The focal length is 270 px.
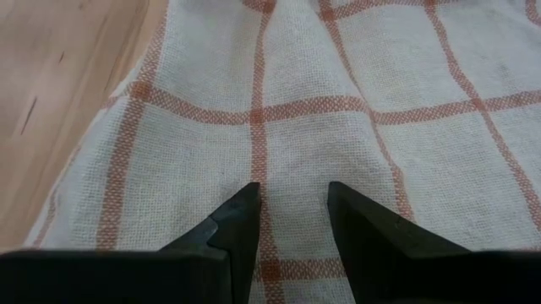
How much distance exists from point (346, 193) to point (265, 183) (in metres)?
0.035

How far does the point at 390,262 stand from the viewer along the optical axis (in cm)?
6.3

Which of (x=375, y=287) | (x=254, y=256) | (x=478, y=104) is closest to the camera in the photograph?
(x=375, y=287)

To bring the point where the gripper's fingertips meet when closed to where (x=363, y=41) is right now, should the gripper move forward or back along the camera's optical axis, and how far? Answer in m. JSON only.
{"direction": "forward", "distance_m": 0.034}

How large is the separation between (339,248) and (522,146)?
97 millimetres

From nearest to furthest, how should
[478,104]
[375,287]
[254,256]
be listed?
1. [375,287]
2. [254,256]
3. [478,104]

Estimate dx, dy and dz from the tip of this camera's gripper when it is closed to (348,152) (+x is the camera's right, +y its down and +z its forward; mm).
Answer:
(21, -18, 1)

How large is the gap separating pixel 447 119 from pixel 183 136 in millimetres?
120

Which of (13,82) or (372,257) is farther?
(13,82)

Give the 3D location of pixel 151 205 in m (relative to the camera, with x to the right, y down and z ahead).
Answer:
(-0.047, 0.021, 0.107)

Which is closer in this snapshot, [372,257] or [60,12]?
[372,257]

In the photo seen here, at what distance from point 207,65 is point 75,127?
6.7 centimetres

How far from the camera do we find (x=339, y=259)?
0.340ft

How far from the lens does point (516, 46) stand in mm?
136

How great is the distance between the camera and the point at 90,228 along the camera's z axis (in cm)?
9.7

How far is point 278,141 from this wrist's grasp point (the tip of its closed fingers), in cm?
2.7

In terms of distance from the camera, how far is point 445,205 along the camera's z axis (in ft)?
0.367

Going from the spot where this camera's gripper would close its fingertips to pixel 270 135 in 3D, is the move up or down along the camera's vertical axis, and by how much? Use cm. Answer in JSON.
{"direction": "up", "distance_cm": 2.6}

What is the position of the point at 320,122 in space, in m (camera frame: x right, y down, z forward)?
(0.021, -0.012, 0.116)

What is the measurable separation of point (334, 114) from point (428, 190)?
0.051 meters

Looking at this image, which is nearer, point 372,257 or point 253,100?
point 372,257

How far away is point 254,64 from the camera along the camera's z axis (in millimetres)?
139

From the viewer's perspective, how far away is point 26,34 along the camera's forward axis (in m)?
0.143

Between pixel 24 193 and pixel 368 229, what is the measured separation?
5.32 inches

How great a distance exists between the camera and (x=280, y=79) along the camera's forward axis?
0.128 m

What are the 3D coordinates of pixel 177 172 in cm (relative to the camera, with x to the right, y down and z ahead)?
(-3.9, 0.9, 11.5)

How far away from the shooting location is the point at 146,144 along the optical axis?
111 millimetres
